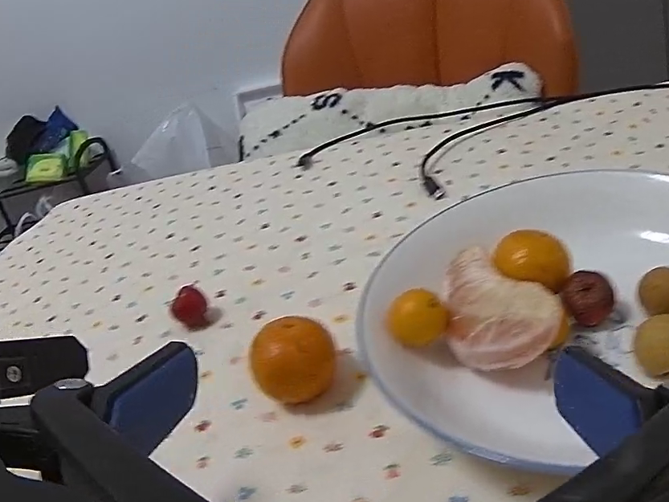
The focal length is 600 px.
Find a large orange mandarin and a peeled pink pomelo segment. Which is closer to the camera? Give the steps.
Large orange mandarin: pixel (291, 352), depth ≈ 25.9 cm
Peeled pink pomelo segment: pixel (505, 323), depth ≈ 23.4 cm
Comparison: 23.4 < 25.9
Answer: peeled pink pomelo segment
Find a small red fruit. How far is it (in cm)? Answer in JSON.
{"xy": [589, 294], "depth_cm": 25.5}
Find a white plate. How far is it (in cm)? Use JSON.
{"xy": [621, 225], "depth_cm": 30.9}
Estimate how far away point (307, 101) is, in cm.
90.2
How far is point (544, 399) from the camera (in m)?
0.234
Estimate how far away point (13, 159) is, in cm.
180.7
